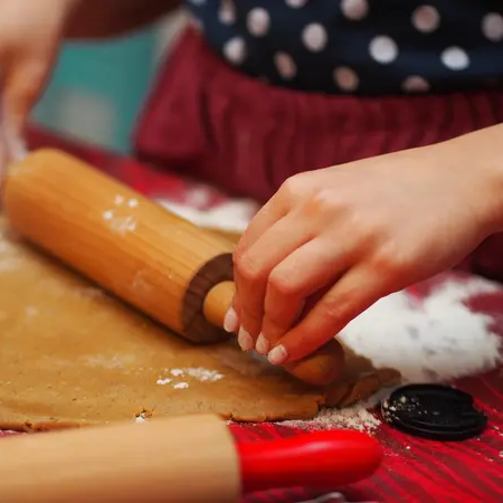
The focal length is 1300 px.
depth of point (345, 113) relative to the red plastic handle located at (309, 461), how much more
Tell me briefly. -> Just about 11 inches.
From the camera's point of view, is point (34, 0) or the wooden rolling pin located at (135, 250) farther away? Answer in a sentence. -> Point (34, 0) is further.
What distance is the rolled dough located at (64, 344) from the camera at? Tell me briefly. -> Close to 28 inches.
